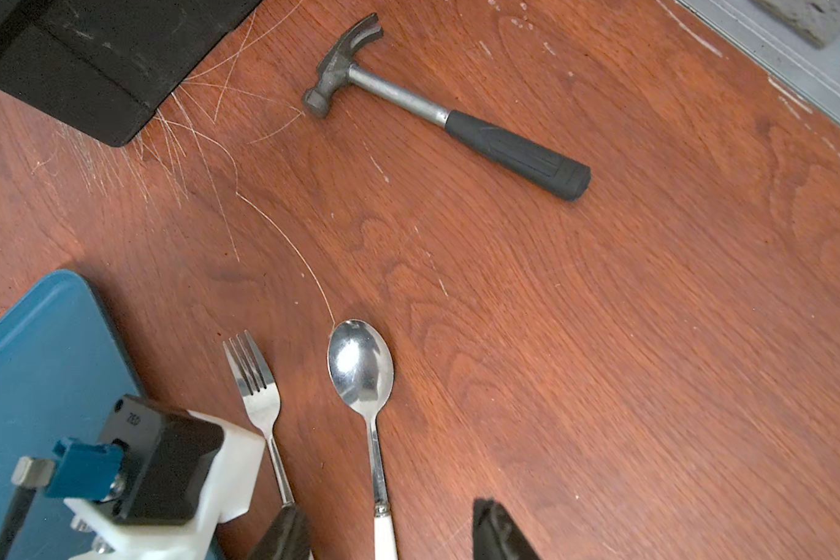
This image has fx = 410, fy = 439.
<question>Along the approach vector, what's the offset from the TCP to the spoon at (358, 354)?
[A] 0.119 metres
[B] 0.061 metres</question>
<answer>A</answer>
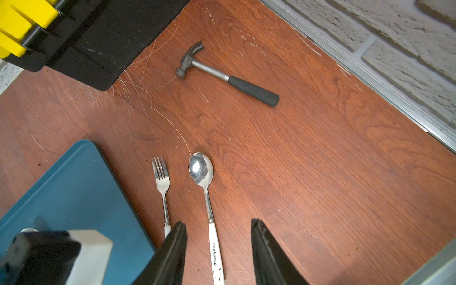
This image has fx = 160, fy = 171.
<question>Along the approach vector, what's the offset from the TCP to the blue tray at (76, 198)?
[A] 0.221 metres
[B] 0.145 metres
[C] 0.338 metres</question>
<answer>B</answer>
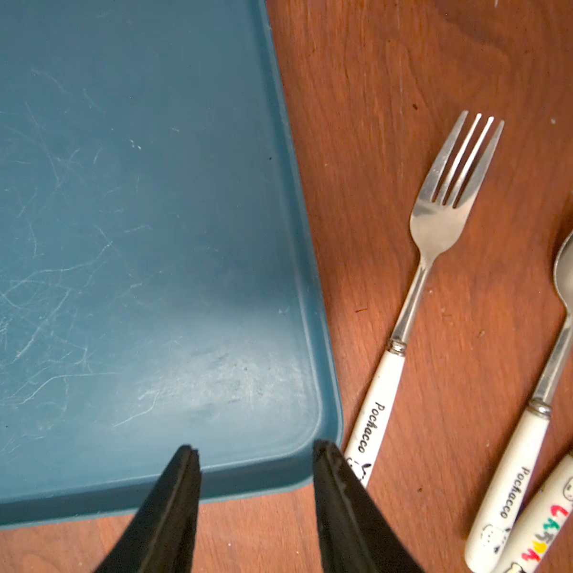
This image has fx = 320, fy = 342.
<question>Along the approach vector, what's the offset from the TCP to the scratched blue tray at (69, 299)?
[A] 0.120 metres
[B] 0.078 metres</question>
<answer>B</answer>
